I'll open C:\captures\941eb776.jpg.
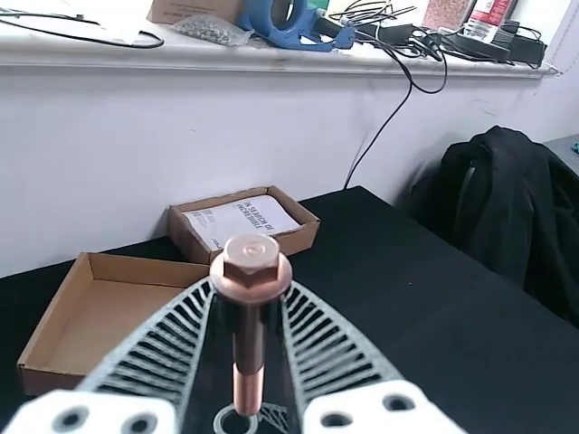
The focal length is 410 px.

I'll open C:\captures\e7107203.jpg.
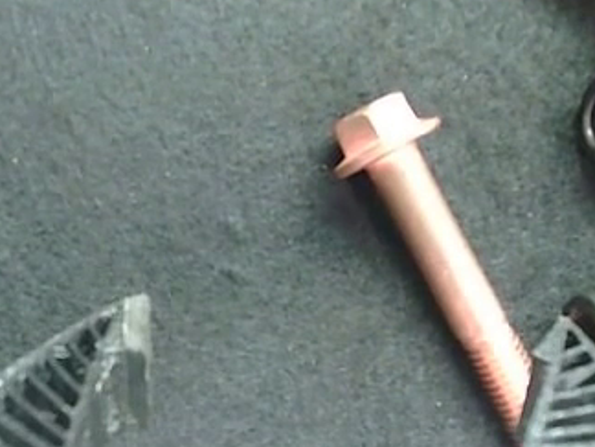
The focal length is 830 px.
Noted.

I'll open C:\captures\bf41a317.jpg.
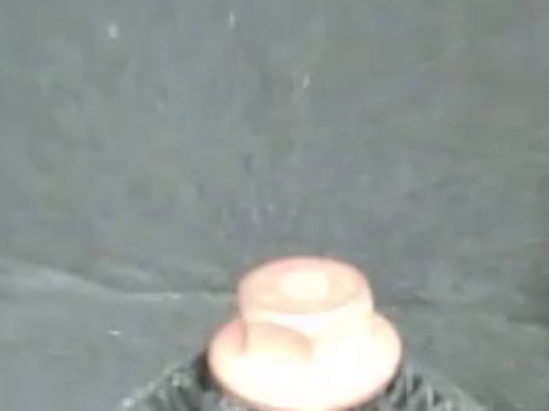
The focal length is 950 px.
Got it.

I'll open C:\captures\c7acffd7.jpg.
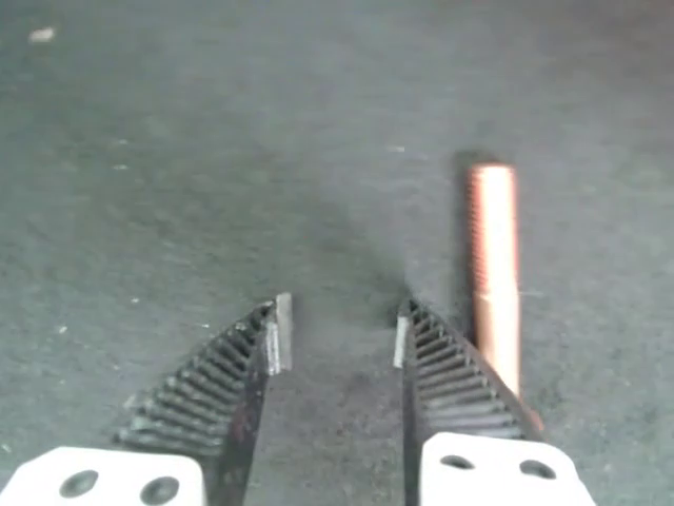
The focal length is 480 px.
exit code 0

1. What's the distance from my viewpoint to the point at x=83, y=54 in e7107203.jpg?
The depth of the point at x=83, y=54 in e7107203.jpg is 15.7 centimetres.
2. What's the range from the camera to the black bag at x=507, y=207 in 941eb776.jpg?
The picture puts the black bag at x=507, y=207 in 941eb776.jpg at a depth of 88.1 centimetres.
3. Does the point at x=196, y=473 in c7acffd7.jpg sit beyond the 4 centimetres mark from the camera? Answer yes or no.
yes
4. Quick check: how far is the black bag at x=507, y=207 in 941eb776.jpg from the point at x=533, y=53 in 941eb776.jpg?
The point at x=533, y=53 in 941eb776.jpg lies at a distance from the black bag at x=507, y=207 in 941eb776.jpg of about 44.6 centimetres.
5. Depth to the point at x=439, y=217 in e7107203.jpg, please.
Along the camera's viewing axis, the point at x=439, y=217 in e7107203.jpg is 15.4 centimetres out.
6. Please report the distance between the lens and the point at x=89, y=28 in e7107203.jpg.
The distance between the lens and the point at x=89, y=28 in e7107203.jpg is 15.8 centimetres.
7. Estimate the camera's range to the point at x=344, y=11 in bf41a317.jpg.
Seen from the camera, the point at x=344, y=11 in bf41a317.jpg lies at a depth of 19.6 centimetres.
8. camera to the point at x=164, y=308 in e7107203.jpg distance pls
From where the picture was taken, the point at x=164, y=308 in e7107203.jpg is about 15.2 centimetres away.
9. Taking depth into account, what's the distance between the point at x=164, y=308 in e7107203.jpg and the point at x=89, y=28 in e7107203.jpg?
The 3D distance between the point at x=164, y=308 in e7107203.jpg and the point at x=89, y=28 in e7107203.jpg comes to 5.6 centimetres.
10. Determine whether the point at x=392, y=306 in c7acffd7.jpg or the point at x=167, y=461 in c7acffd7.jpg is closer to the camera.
Looking at the point at x=392, y=306 in c7acffd7.jpg and the point at x=167, y=461 in c7acffd7.jpg, the camera sits closer to the point at x=167, y=461 in c7acffd7.jpg.
